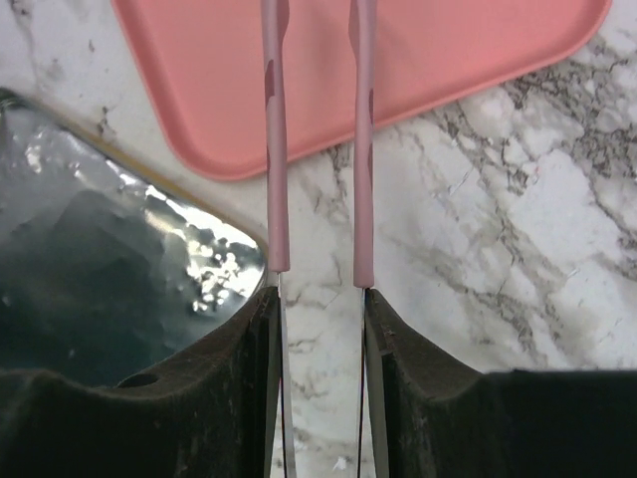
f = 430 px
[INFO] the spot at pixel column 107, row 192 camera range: 0.24 m.
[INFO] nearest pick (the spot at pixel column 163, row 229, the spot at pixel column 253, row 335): The spot at pixel column 253, row 335.
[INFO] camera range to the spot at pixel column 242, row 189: 0.23 m.
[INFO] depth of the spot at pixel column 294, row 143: 0.22 m.
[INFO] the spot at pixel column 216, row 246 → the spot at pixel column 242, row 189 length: 0.03 m.
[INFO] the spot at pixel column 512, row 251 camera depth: 0.22 m.
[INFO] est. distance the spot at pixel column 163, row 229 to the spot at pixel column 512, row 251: 0.19 m.
